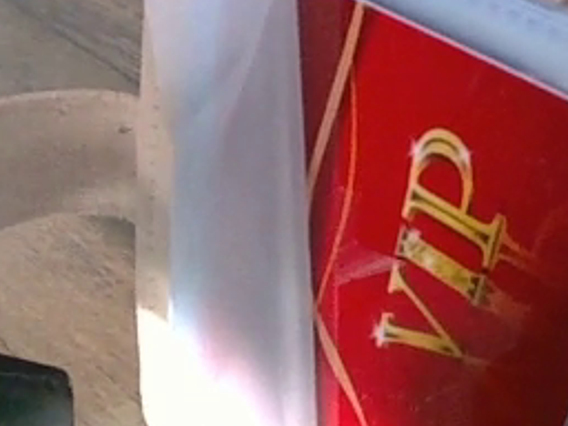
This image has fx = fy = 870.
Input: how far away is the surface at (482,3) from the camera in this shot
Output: 7.9 centimeters
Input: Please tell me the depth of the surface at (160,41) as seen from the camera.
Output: 11.6 centimeters
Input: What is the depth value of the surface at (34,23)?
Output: 14.9 centimeters
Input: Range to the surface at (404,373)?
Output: 10.0 centimeters
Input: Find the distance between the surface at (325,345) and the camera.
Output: 10.9 centimeters
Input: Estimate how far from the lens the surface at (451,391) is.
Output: 9.5 centimeters
